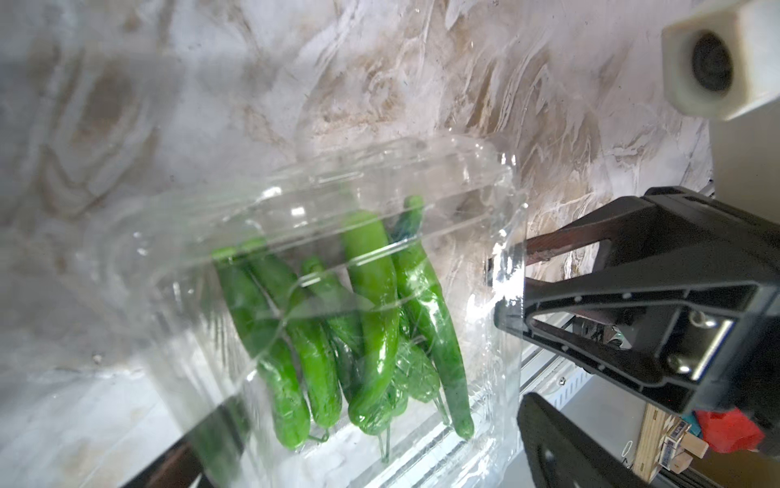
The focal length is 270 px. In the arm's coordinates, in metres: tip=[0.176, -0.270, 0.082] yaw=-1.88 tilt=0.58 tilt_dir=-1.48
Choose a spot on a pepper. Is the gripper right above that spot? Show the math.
Pepper: at (421, 293)
Spot straight below the gripper: (321, 321)
Gap right in the picture: about 0.033 m
Gap up in the picture: about 0.024 m
Picture right, in the arm's axes = (cos(yaw), sin(yaw)) = (cos(-1.88), sin(-1.88)) = (-0.304, -0.953)
Picture up, in the arm's axes = (-sin(yaw), cos(yaw)) = (0.953, -0.304)
Move = gap right * picture right + gap up * picture up = 0.033 * (-0.304, -0.953) + 0.024 * (0.953, -0.304) = (0.013, -0.039) m
New position = tip + move = (0.176, -0.270) + (0.013, -0.039) = (0.189, -0.309) m
Distance to move = sqrt(0.013^2 + (-0.039)^2) = 0.041 m
Lined up (within 0.02 m)? 0.041 >= 0.02, so no
